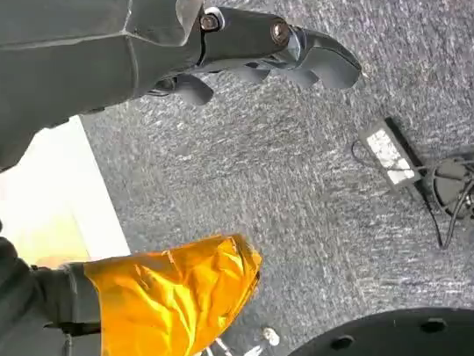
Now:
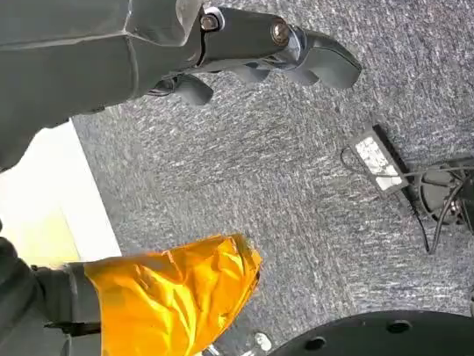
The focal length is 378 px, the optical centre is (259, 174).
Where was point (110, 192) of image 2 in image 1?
[117, 186]
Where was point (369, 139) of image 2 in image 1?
[381, 132]
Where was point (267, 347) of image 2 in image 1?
[275, 342]
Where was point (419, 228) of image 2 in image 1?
[431, 223]
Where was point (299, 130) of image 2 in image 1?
[309, 123]
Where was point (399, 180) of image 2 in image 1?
[412, 174]
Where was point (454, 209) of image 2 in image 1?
[469, 203]
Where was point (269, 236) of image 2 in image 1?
[277, 231]
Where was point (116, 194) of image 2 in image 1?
[123, 189]
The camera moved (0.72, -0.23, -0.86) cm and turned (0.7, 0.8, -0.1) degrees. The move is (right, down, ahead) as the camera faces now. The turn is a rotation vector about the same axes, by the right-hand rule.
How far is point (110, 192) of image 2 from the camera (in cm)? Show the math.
Same point in image 1: (117, 186)
Lens distortion: small
With the camera's turn undone = (117, 186) rotated by (-0.7, -0.8, 0.1) degrees = (111, 190)
Parallax in y = 190 - 192 = -2 px, too small to triangulate
Depth by eye ~ 119.6 cm
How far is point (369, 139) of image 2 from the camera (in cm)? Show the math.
Same point in image 1: (381, 132)
Lens distortion: small
With the camera's turn undone = (381, 132) rotated by (-0.7, -0.8, 0.1) degrees = (375, 137)
Parallax in x = 375 - 369 = 6 px, too small to triangulate
Depth by eye ~ 60.6 cm
